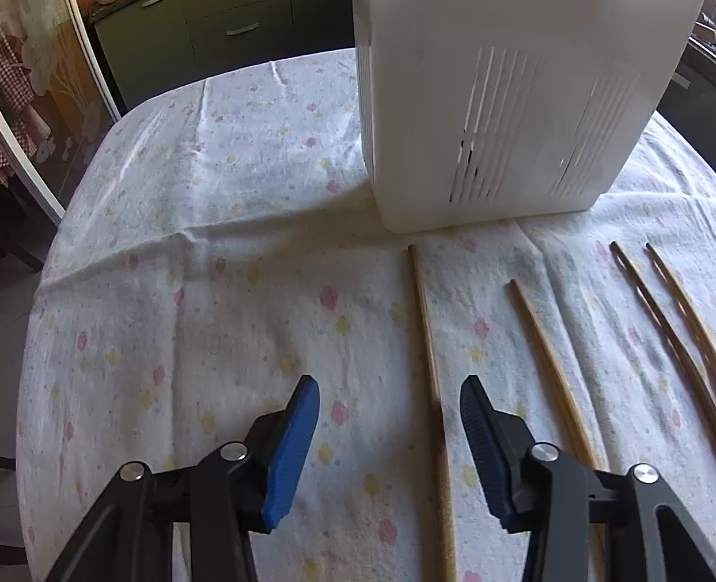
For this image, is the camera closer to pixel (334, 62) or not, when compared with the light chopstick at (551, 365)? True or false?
False.
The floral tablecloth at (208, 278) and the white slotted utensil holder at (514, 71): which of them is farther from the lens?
floral tablecloth
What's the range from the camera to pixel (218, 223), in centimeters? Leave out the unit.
18.2
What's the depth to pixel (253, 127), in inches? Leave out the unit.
9.1
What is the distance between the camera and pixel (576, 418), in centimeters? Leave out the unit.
11.7
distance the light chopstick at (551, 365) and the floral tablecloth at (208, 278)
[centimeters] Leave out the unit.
16.2
